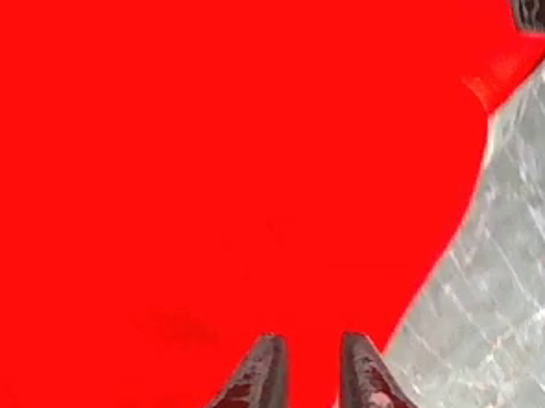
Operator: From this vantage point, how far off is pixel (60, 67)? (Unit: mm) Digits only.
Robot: 220
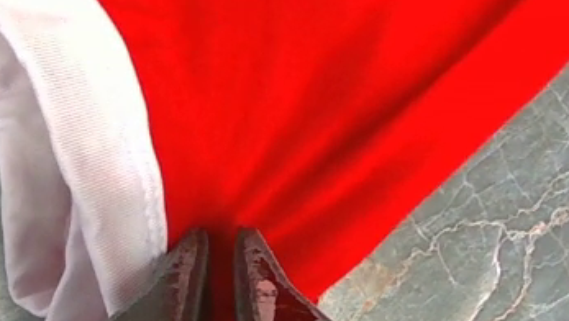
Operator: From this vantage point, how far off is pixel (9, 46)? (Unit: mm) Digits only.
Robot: 138
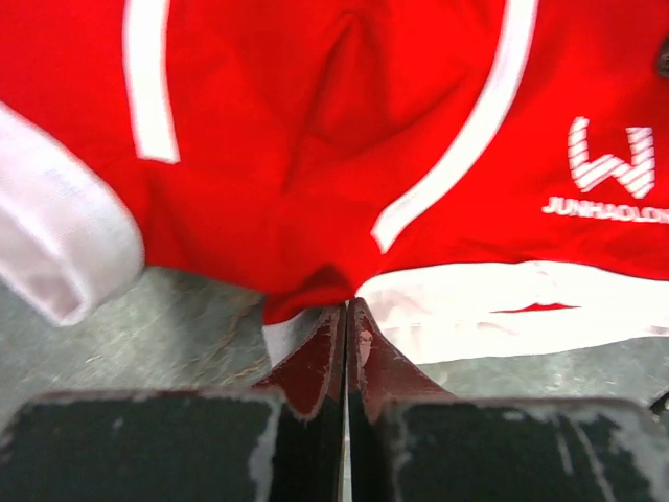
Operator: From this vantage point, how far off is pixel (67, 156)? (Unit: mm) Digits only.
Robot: 127
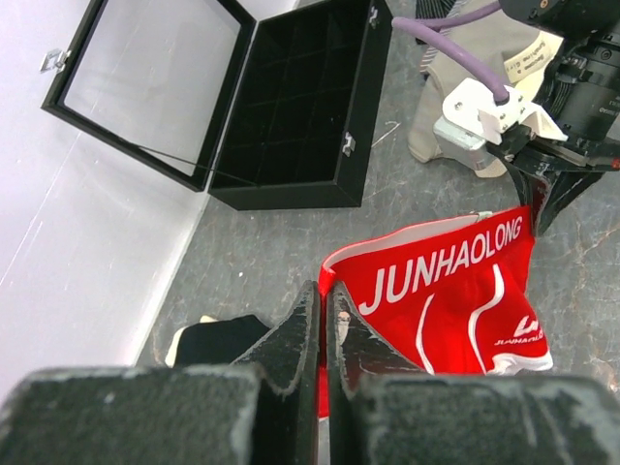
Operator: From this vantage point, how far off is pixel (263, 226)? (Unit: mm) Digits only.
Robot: 692
